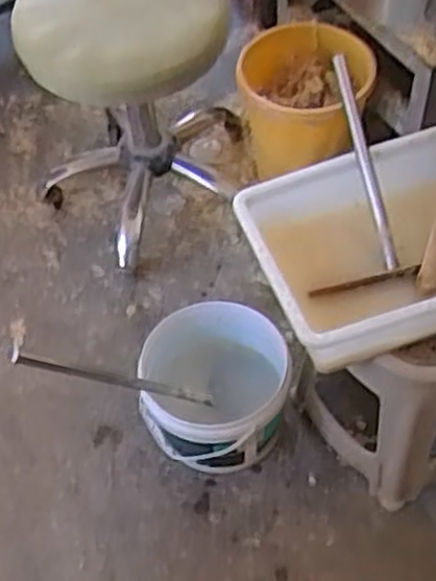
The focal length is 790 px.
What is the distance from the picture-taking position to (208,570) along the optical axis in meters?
1.161

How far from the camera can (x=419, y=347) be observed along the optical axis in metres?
0.989

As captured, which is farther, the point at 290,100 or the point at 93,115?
the point at 93,115

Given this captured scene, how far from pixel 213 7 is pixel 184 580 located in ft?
2.853

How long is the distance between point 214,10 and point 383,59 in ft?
1.017

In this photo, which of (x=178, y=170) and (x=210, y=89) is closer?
(x=178, y=170)

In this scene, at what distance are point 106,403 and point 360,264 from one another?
554 mm

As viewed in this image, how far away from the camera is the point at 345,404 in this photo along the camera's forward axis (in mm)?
1267

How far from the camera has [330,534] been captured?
1.183m

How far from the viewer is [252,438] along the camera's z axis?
1167 mm

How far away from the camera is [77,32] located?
1.275m

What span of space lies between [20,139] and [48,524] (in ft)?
3.026

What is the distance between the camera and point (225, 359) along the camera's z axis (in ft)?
4.194

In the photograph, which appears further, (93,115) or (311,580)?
(93,115)

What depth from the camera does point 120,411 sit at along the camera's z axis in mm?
1347

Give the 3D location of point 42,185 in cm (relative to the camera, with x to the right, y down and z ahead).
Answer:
(-35.2, -20.7, 164.0)

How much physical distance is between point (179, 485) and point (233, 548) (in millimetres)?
148

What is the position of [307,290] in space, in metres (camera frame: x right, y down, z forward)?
(0.117, 0.002, 1.037)

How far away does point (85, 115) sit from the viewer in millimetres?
1773

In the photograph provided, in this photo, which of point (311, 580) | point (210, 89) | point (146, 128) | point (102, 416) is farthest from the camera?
point (210, 89)

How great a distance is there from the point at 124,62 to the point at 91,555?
0.750 metres

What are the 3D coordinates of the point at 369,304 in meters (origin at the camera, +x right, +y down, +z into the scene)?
(0.194, 0.019, 1.006)

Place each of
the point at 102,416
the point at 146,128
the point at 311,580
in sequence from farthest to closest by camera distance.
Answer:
the point at 146,128, the point at 102,416, the point at 311,580
